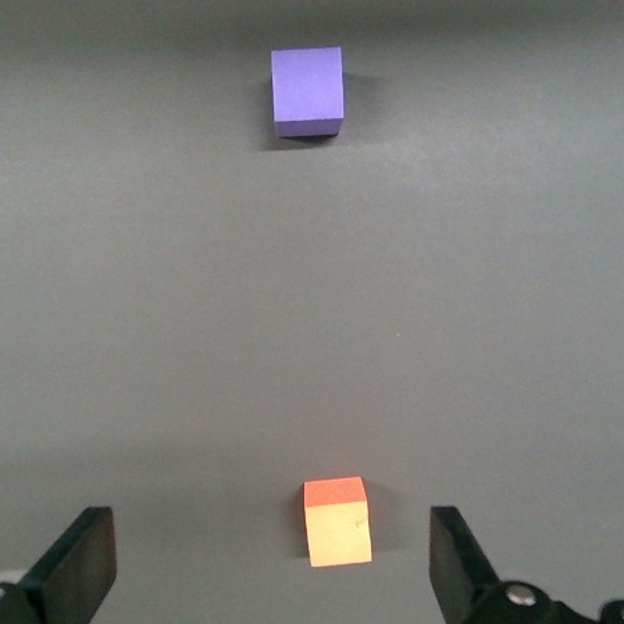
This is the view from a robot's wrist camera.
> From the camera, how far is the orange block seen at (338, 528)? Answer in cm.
I'd estimate 51.7 centimeters.
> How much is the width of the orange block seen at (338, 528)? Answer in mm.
Looks like 59 millimeters.
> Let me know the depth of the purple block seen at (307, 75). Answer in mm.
472 millimeters, roughly.
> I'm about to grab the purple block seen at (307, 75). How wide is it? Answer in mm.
60 millimeters
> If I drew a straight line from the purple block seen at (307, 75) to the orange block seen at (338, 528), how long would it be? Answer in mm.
Around 419 millimeters.
